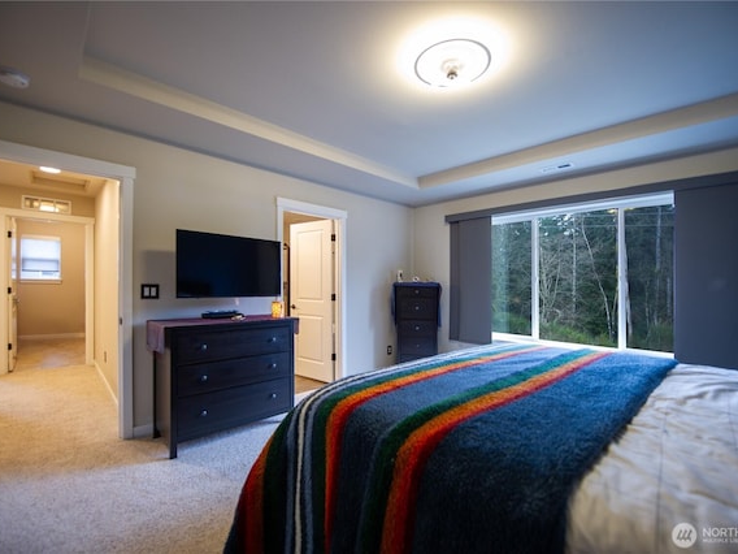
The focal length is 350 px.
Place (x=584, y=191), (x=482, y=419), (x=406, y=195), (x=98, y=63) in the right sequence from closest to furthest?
1. (x=482, y=419)
2. (x=98, y=63)
3. (x=584, y=191)
4. (x=406, y=195)

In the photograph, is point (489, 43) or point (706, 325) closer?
point (489, 43)

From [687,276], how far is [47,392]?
636 centimetres

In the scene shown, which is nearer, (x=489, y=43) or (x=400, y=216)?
(x=489, y=43)

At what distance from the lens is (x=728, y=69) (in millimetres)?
1993

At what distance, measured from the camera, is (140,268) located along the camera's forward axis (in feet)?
9.00

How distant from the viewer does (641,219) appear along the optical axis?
335 cm

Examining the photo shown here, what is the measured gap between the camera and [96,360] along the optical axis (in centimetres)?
493

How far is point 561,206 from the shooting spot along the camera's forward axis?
3.68 metres

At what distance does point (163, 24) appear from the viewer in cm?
174

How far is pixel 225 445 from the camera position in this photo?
8.61ft

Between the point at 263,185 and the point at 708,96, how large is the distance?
3.55 metres

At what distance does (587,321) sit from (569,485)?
347 cm

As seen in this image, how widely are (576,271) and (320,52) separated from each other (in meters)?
3.31

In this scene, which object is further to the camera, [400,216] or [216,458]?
[400,216]

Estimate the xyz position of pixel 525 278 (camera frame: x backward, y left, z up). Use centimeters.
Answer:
(-411, -188, -2)

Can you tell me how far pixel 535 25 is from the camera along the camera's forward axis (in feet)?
5.53

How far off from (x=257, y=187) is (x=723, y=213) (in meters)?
4.02

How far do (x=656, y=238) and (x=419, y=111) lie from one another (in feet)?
8.55

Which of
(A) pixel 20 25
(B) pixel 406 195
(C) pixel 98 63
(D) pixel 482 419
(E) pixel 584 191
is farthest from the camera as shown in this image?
(B) pixel 406 195

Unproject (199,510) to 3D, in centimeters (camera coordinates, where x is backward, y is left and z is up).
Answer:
(-189, 91, -126)

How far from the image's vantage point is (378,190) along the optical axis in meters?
4.19

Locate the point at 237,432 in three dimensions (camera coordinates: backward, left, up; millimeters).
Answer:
(-2856, 1073, -1268)
